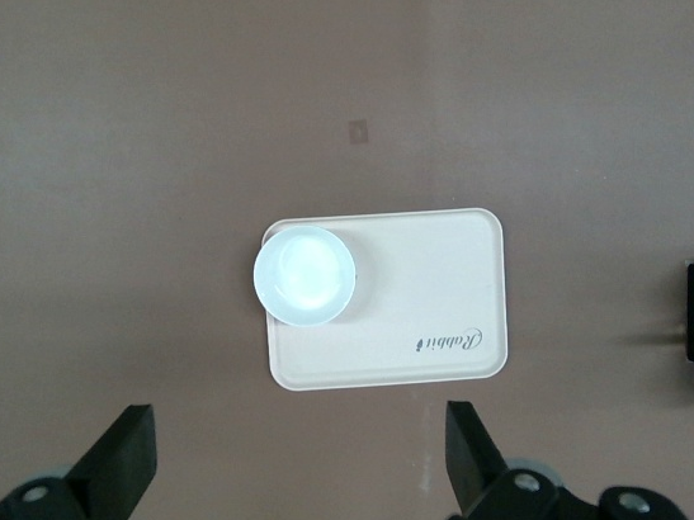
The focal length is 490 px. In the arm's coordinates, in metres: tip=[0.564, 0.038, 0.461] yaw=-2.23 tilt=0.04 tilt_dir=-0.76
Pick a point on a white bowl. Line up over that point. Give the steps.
White bowl: at (306, 265)
Spot straight below the gripper: (325, 258)
Error right in the image ≈ -0.024 m
Error up in the image ≈ -0.008 m
Image right, in the arm's axes = (cos(yaw), sin(yaw)) = (cos(-2.23), sin(-2.23)) = (-0.612, -0.790)
Image up, in the arm's axes = (-sin(yaw), cos(yaw)) = (0.790, -0.612)
Move = error right × image right + error up × image up = -0.024 × (-0.612, -0.790) + (-0.008) × (0.790, -0.612) = (0.008, 0.024) m
Goal = tip + move = (0.564, 0.038) + (0.008, 0.024) = (0.572, 0.062) m
Length of the move = √(0.008² + 0.024²) = 0.025 m
Lined up to begin with (within 0.02 m)? 0.025 ≥ 0.02, so no
